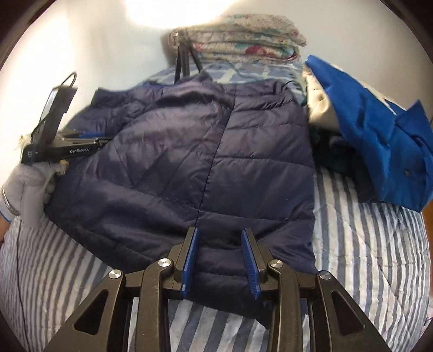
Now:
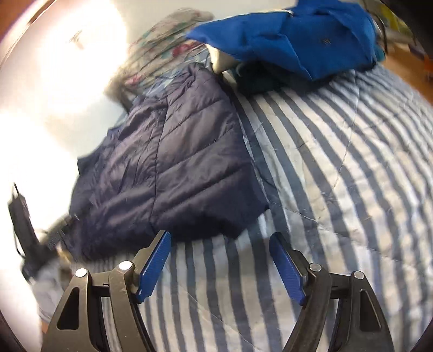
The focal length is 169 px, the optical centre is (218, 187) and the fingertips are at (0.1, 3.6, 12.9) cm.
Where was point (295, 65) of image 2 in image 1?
[380, 182]
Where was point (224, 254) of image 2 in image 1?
[238, 327]
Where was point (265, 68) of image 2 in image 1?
[353, 155]
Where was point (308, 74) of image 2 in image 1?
[381, 194]
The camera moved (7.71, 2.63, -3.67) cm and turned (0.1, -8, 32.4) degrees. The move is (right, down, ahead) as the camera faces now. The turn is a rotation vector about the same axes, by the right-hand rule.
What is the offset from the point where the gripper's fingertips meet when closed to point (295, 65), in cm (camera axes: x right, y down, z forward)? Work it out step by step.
Match in image 1: (380, 182)
Lens distortion: too large to triangulate
Estimated depth: about 12.8 cm
Right of the camera: about 8.2 cm
Down from the camera: about -12.9 cm
Offset = (right, down, depth) - fingertips = (8.2, -12.9, 12.8) - (0.1, 3.6, 12.9) = (8.1, -16.5, -0.1) cm
Is that point where the fingertips would close? no
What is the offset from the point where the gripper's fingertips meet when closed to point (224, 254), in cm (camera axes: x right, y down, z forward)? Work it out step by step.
Match in image 1: (238, 327)
Lens distortion: too large to triangulate
Estimated depth: about 12.4 cm
Right of the camera: about 0.5 cm
Down from the camera: about 5.2 cm
Offset = (right, down, depth) - fingertips = (0.5, 5.2, 12.4) - (0.1, 3.6, 12.9) = (0.4, 1.6, -0.5) cm
Is that point where the fingertips would close? maybe
